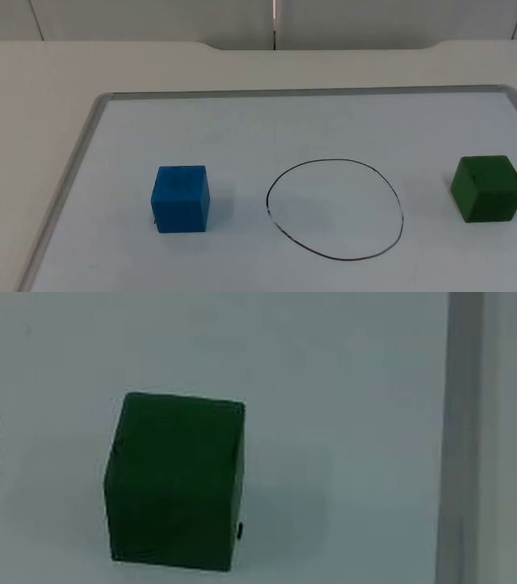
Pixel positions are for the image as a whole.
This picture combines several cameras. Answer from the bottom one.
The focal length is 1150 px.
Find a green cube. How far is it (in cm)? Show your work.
Pixel: (174, 482)
Endpoints: (167, 565), (182, 397)
Span in pixels = √((182 − 167)² + (565 − 397)²) = 169 px
True span ≈ 6.7 cm
Depth = focal length × true span / span in pixels = 1150 × 6.7 / 169 = 45.6 cm
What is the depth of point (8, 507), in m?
0.488
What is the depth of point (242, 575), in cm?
46.5
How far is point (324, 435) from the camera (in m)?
0.517
